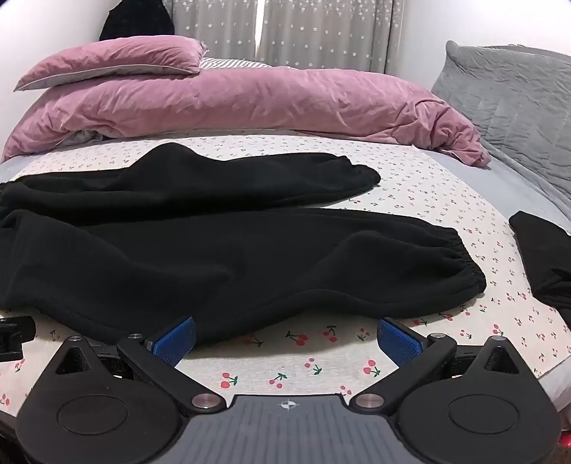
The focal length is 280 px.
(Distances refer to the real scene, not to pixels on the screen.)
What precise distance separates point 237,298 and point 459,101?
5.238 ft

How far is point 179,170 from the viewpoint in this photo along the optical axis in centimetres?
34.5

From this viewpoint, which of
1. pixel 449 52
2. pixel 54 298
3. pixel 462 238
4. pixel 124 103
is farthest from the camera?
pixel 449 52

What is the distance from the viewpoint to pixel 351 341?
202 mm

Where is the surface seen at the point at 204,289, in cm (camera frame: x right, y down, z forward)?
(-7.0, 4.9, 23.0)

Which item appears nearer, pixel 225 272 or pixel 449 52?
pixel 225 272

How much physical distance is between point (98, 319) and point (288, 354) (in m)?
0.158

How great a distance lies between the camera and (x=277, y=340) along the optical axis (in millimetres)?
199

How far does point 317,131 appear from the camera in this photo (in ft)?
2.443

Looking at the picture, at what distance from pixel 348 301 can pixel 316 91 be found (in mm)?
651

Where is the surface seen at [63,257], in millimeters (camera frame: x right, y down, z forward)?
(-226, 21, 216)

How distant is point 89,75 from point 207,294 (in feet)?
2.685

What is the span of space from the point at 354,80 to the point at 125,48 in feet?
2.216

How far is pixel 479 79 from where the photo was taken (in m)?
1.045

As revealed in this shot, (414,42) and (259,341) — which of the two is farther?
(414,42)

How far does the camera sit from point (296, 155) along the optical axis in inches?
20.06

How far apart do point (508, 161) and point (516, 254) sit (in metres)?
0.821

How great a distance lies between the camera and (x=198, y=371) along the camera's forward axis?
0.551 ft

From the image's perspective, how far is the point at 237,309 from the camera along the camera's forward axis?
219 mm

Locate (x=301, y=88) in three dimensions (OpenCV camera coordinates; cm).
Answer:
(4.1, -38.2, 67.5)

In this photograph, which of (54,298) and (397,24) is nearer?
(54,298)

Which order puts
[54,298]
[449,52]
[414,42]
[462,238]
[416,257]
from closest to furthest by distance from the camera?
1. [54,298]
2. [416,257]
3. [462,238]
4. [449,52]
5. [414,42]

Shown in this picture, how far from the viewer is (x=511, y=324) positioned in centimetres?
21.2
